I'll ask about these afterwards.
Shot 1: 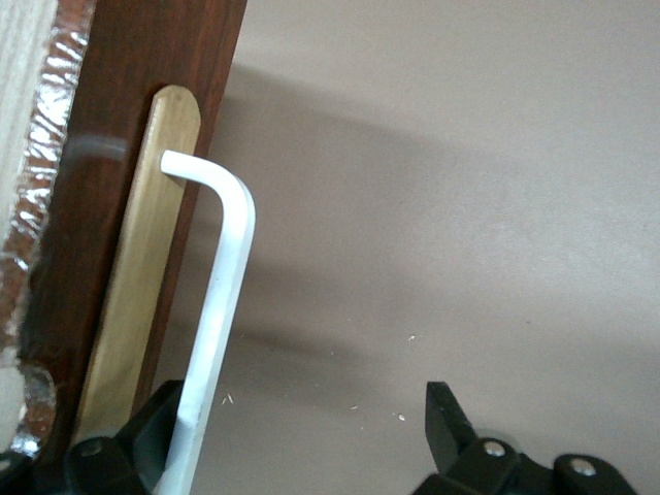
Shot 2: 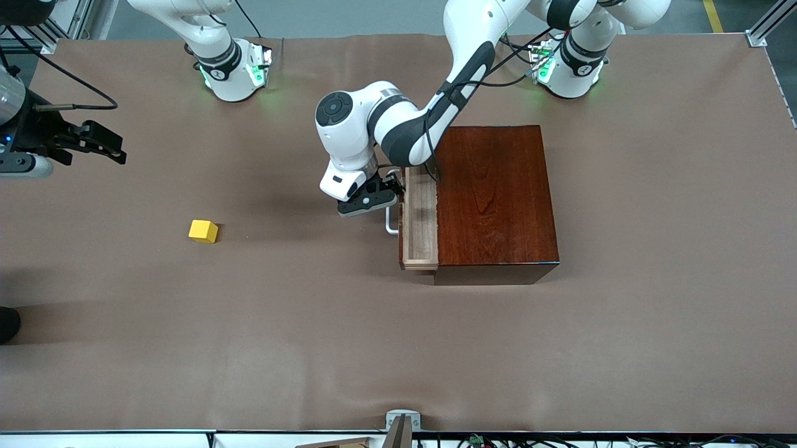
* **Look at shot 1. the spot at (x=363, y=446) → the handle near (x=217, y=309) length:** 19 centimetres.
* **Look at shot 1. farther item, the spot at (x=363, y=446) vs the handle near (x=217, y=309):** The spot at (x=363, y=446).
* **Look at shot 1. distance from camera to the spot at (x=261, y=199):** 27 centimetres.
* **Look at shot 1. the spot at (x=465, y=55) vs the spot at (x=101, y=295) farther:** The spot at (x=465, y=55).
